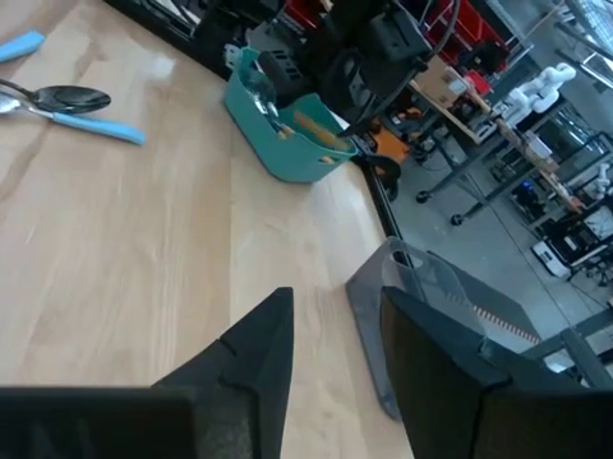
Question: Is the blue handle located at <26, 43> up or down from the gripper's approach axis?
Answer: up

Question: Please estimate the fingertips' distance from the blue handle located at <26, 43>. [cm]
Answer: 44.6 centimeters

